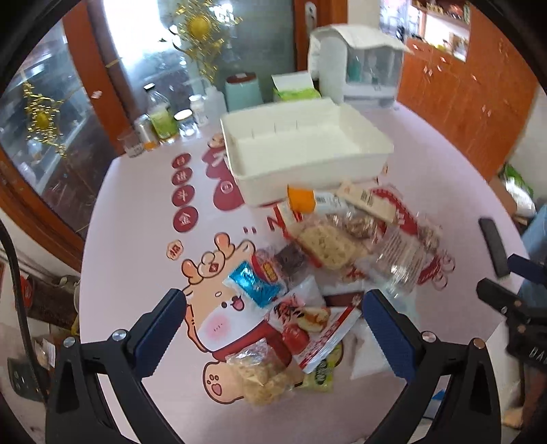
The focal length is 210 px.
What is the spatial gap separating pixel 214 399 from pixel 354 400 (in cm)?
19.5

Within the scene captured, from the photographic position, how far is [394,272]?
250 mm

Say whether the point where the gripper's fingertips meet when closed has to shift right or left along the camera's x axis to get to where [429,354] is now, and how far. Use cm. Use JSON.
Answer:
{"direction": "right", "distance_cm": 5.8}

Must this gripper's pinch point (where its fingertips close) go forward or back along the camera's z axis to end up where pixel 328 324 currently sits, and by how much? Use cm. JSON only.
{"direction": "forward", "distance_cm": 9.1}

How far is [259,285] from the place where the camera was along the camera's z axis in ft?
0.930

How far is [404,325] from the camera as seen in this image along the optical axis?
0.070 m

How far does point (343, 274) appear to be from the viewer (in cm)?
30.5

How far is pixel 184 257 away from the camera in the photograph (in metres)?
0.342

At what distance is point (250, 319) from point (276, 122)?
17.70 inches

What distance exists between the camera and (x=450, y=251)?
0.301m

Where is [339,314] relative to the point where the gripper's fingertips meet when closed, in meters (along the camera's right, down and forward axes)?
(0.079, 0.063, 0.095)

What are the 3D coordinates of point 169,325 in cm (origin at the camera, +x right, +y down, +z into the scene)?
(-5.0, 4.6, 8.6)

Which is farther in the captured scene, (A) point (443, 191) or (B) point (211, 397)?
(A) point (443, 191)

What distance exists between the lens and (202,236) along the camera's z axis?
1.182 ft

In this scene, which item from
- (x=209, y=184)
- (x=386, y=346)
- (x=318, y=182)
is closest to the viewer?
(x=386, y=346)

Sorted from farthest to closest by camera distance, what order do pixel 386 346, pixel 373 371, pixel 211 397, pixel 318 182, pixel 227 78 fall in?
1. pixel 227 78
2. pixel 318 182
3. pixel 211 397
4. pixel 373 371
5. pixel 386 346

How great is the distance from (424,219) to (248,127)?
0.454 metres

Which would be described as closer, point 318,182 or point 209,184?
point 318,182

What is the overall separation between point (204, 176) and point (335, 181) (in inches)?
11.13

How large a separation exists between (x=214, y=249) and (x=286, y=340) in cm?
19.5

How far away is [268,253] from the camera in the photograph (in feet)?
1.055

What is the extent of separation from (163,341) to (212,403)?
0.237 metres

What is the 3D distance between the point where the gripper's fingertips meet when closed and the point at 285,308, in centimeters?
12.3

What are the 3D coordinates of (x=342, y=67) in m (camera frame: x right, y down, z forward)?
(0.193, -0.450, 0.422)

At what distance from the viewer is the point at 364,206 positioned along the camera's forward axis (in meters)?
0.334

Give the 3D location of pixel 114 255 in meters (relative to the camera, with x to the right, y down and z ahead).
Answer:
(-0.334, 0.052, 0.353)
